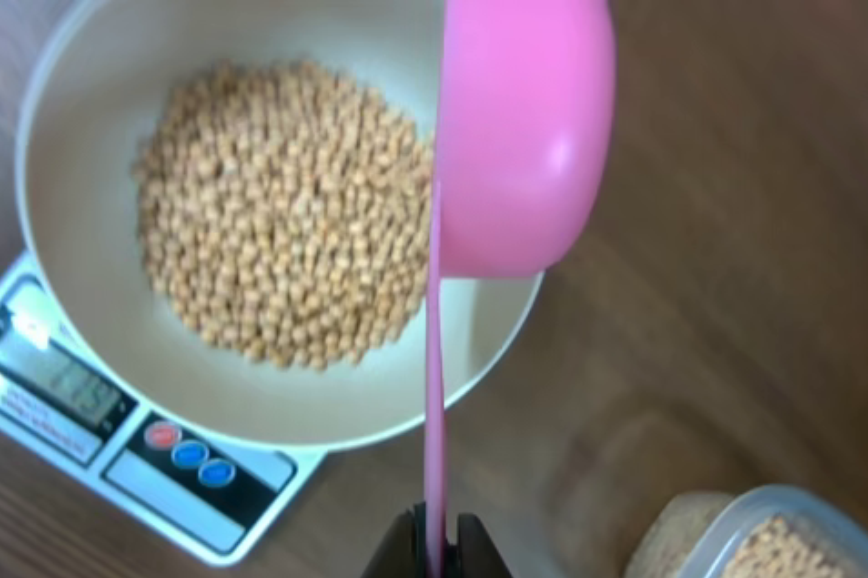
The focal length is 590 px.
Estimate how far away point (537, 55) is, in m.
0.115
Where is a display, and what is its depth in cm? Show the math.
Pixel: (33, 360)
Opposite edges: (0, 338), (110, 410)
Apparent size = sqrt((110 - 0)^2 + (410 - 338)^2) = 131 px
Real size: about 5.2 cm
Distance from the camera = focal length * real size / apparent size = 590 * 5.2 / 131 = 23.4 cm
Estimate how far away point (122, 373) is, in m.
0.181
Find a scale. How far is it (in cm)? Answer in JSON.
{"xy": [208, 489], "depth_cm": 26.5}
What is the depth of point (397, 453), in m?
0.305
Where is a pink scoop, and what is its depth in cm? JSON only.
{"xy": [526, 73], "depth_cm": 11.5}
